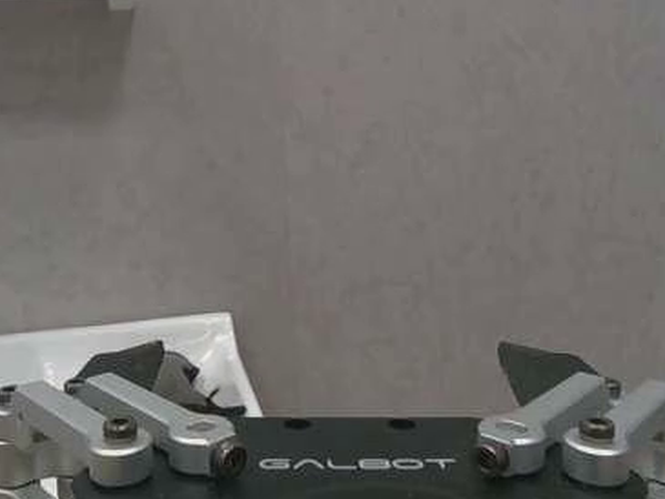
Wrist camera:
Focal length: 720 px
point (572, 170) depth value:
37.2 in
camera range to point (277, 356):
34.7 in
distance from camera to point (368, 241):
34.9 in
point (343, 330) camera depth:
35.4 in
